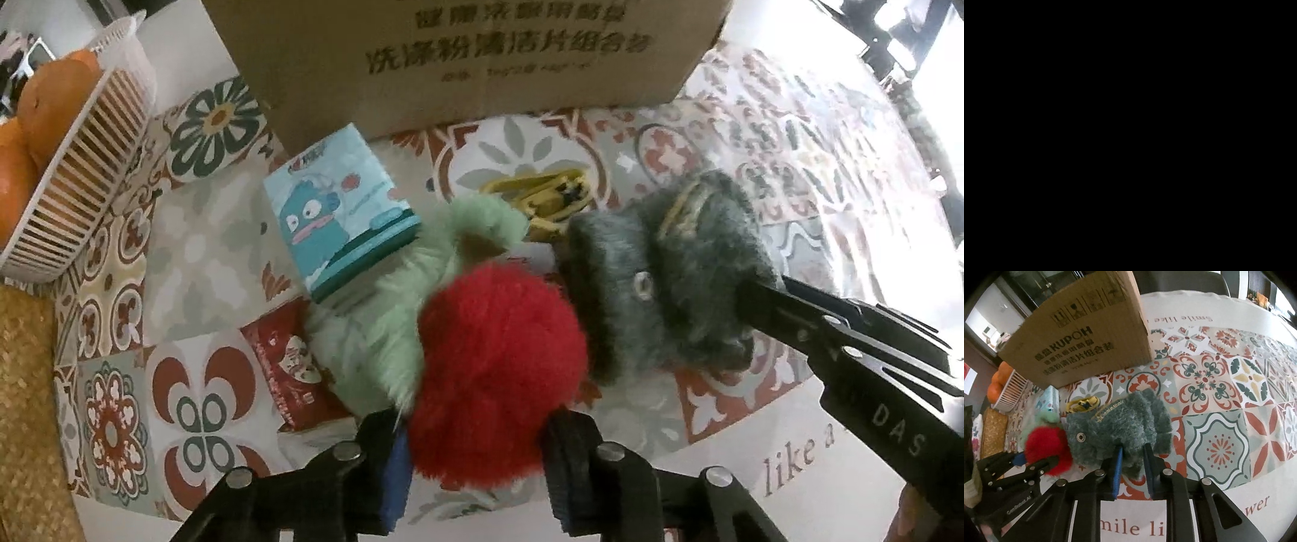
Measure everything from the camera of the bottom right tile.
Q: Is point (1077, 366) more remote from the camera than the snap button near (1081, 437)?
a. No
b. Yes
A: b
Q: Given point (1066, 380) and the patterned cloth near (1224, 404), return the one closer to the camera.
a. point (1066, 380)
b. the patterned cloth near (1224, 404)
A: b
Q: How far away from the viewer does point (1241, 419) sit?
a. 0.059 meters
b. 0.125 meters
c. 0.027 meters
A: b
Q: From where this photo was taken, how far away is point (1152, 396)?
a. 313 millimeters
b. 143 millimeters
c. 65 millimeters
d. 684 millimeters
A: b
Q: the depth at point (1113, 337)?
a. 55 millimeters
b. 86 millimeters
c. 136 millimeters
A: c
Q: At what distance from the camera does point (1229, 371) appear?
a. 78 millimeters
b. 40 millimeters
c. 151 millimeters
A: c
